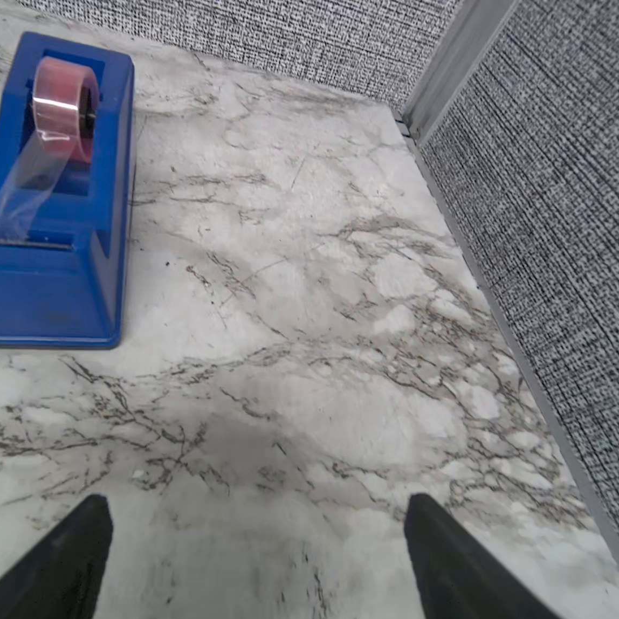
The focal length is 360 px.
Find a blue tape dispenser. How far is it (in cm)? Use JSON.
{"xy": [42, 248], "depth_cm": 13.5}
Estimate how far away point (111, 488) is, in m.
0.156
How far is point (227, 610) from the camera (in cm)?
14.5
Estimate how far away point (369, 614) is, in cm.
15.8
